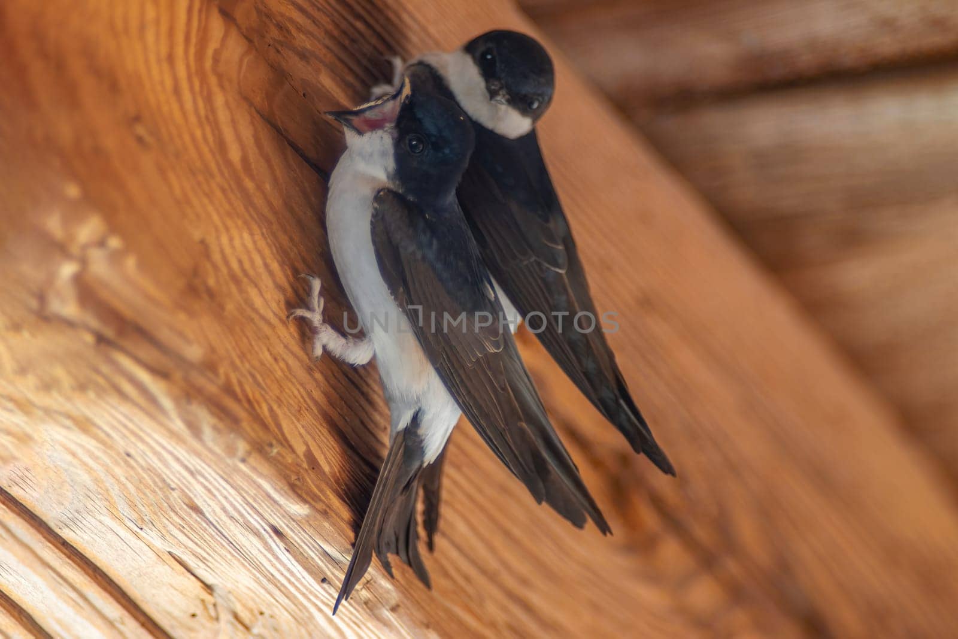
Question: How much jaw opening does the bird with open beak at (397, 309) require (centimeters)? Round it.
Answer: 5 centimetres

